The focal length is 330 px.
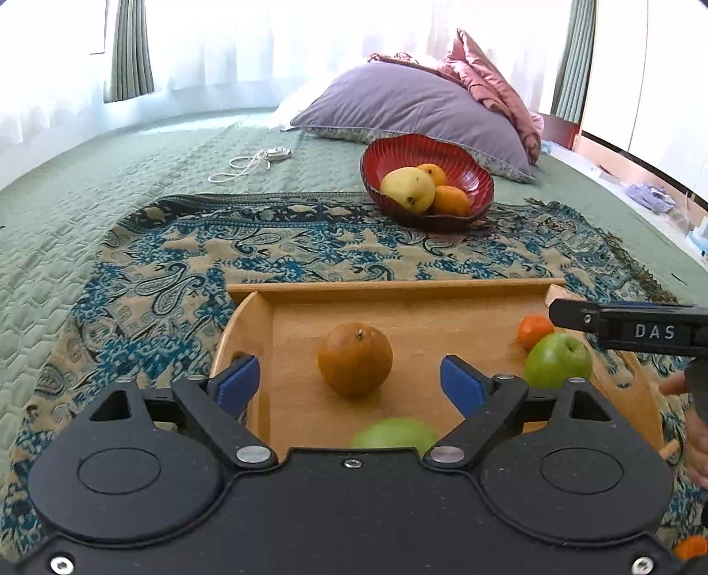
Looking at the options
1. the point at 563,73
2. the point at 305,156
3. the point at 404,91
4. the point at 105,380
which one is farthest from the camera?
the point at 563,73

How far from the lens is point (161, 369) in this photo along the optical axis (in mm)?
226

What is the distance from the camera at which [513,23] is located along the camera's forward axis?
109.8 cm

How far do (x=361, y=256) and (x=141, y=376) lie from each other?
0.858 ft

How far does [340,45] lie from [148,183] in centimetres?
110.9

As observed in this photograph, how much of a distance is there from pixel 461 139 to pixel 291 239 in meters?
0.59

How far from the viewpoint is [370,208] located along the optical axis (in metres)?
0.48

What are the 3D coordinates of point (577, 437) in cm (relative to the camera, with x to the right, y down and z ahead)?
(5.2, 3.6, 5.6)

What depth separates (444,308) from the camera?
30.9 centimetres

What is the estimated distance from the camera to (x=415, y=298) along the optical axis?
312mm

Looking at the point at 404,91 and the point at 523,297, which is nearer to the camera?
the point at 523,297

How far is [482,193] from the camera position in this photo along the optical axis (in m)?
0.49

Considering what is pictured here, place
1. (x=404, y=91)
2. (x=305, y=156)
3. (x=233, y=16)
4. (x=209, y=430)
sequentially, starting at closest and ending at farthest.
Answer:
(x=209, y=430) < (x=305, y=156) < (x=404, y=91) < (x=233, y=16)

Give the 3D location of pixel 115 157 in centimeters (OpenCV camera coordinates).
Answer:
(-71.6, -36.6, 76.0)

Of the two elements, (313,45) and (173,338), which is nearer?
(173,338)

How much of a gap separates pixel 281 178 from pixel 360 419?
0.48 metres

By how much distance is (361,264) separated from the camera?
1.202 ft

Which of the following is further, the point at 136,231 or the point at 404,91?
the point at 404,91

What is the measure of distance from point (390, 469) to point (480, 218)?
0.51 metres

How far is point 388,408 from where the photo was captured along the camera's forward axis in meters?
0.22

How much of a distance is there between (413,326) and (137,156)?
88.7 centimetres

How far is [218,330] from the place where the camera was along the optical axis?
26.8 cm

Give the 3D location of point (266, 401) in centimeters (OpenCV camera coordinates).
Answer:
(-6.0, 8.5, 21.3)
